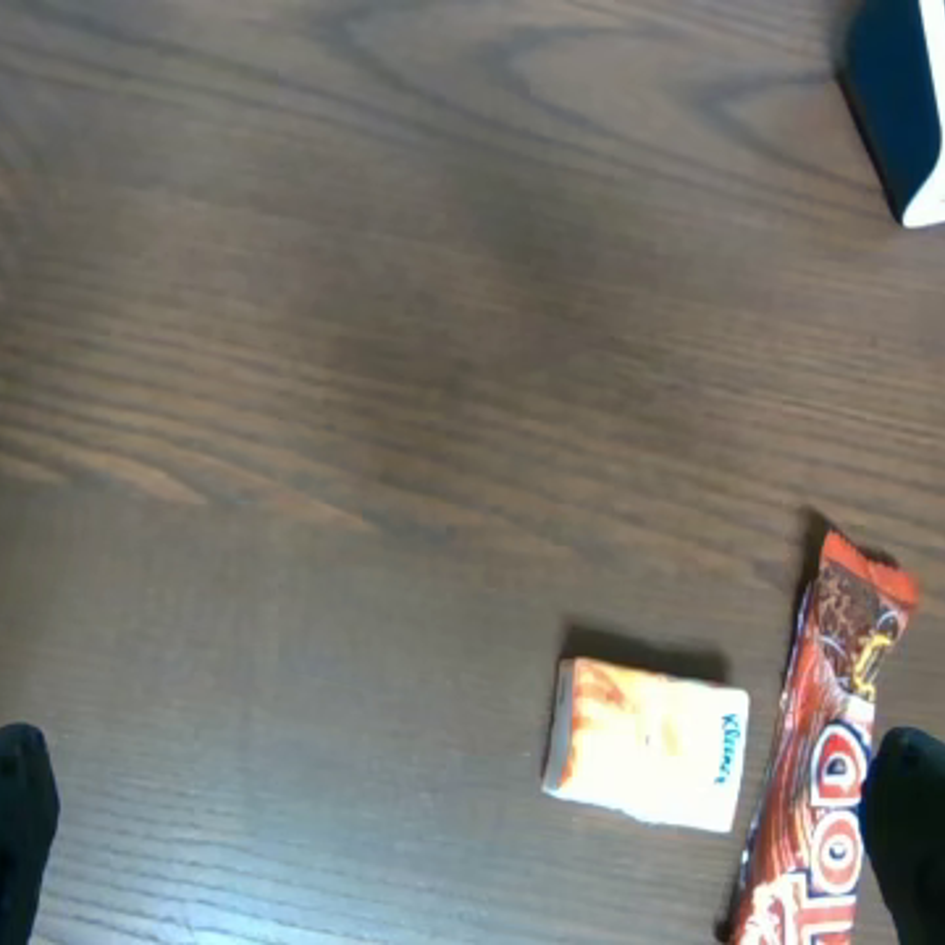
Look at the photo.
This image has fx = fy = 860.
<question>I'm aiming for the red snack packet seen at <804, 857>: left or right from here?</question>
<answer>Right</answer>
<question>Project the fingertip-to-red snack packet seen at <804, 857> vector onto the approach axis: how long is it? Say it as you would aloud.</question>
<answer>Sixteen centimetres</answer>
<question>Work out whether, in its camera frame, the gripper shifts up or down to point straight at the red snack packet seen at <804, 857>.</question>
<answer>Down</answer>
